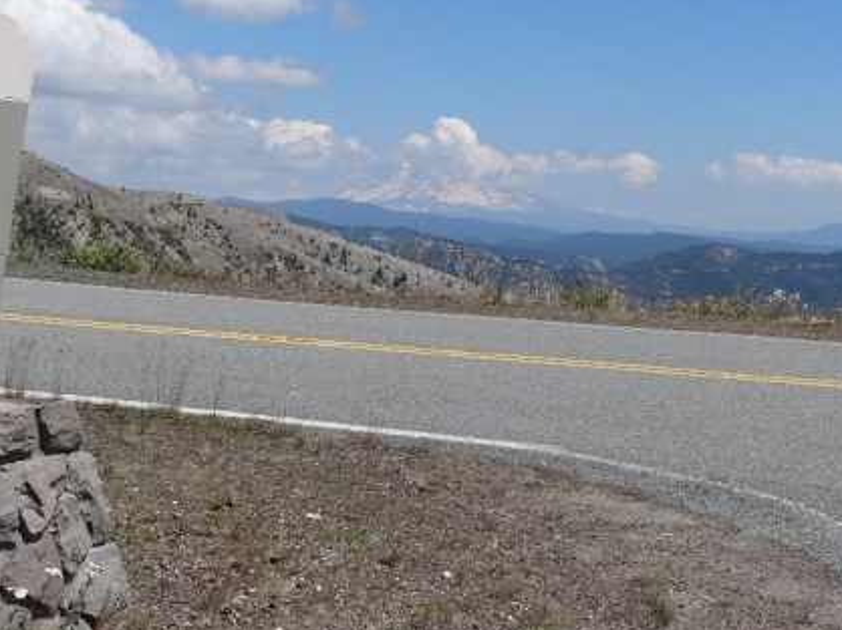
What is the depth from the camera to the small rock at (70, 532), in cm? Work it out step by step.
Edges: (59, 496), (80, 564)
Physical size across the line of sight ≈ 28.3 cm
Apparent size = √((80 − 59)² + (564 − 496)²) = 71 px
Focal length ≈ 1260 px
Depth = focal length × physical size / apparent size = 1260 × 28.3 / 71 = 502.2 cm
